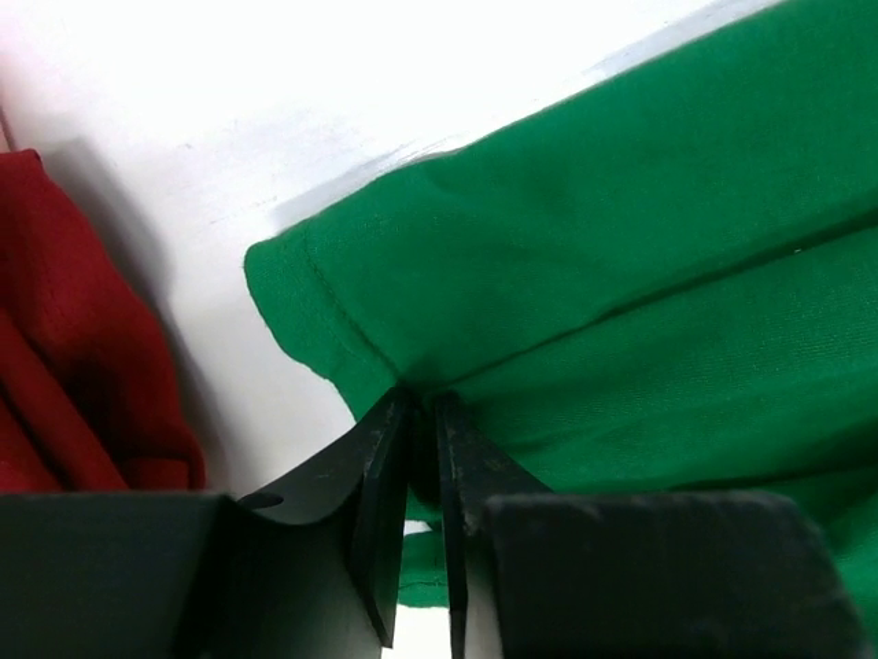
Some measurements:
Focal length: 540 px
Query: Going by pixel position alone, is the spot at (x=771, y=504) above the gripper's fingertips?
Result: no
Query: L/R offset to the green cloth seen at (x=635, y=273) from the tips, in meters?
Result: right by 0.05
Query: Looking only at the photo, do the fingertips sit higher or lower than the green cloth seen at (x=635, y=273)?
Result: lower
